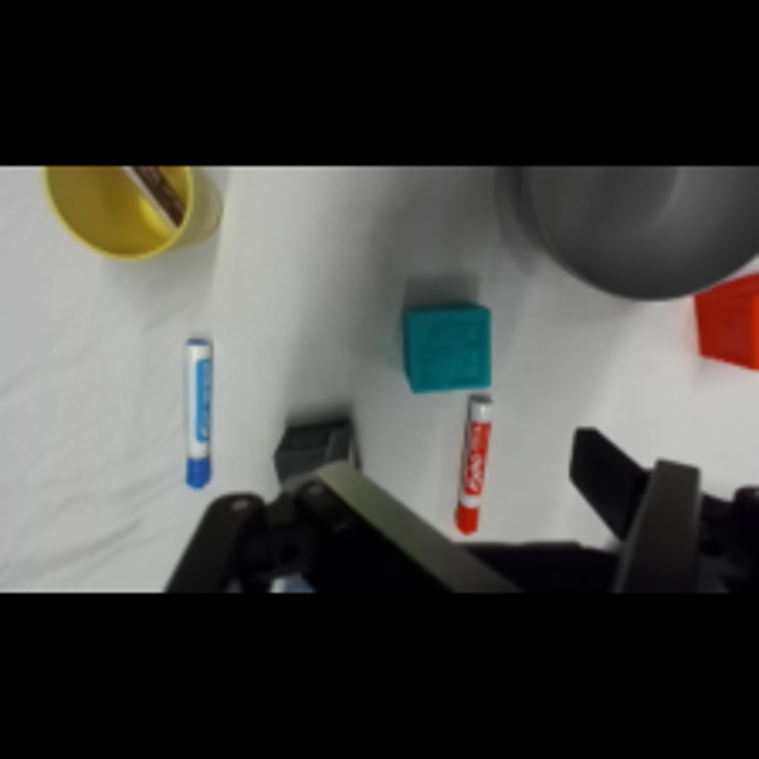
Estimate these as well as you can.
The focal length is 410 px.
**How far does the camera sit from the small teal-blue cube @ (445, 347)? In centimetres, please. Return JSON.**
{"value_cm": 28.4}

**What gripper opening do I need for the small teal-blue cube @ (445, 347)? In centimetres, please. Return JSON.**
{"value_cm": 5.9}

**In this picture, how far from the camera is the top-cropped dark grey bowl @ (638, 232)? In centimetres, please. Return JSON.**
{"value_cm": 31.1}

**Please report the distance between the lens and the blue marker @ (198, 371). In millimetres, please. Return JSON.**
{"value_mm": 318}

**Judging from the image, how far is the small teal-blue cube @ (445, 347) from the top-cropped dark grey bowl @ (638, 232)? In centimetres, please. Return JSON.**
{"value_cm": 17.8}

